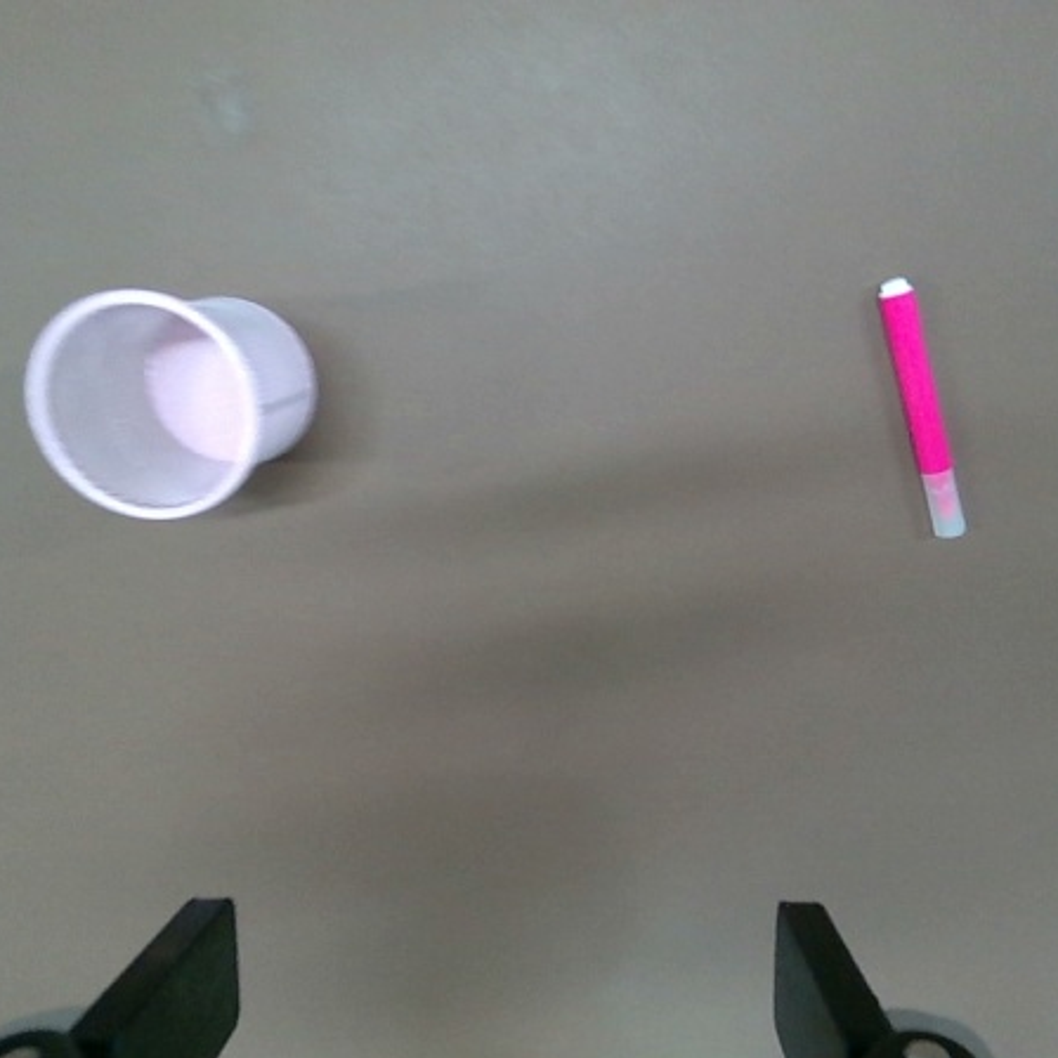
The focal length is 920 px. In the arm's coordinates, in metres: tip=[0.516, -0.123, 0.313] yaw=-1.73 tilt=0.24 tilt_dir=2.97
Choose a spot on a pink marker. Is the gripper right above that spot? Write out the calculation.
Pink marker: pixel (898, 296)
Spot straight below the gripper: (546, 494)
Gap right in the image ≈ 0.169 m
Gap up in the image ≈ 0.094 m
Image right, in the arm's axes = (cos(yaw), sin(yaw)) = (cos(-1.73), sin(-1.73)) = (-0.159, -0.987)
Image up, in the arm's axes = (-sin(yaw), cos(yaw)) = (0.987, -0.159)
Move = gap right × image right + gap up × image up = 0.169 × (-0.159, -0.987) + 0.094 × (0.987, -0.159) = (0.066, -0.182) m
Target = tip + move = (0.516, -0.123) + (0.066, -0.182) = (0.582, -0.305) m
Distance to move = √(0.066² + (-0.182)²) = 0.194 m
Lined up (within 0.02 m)? 0.194 ≥ 0.02, so no
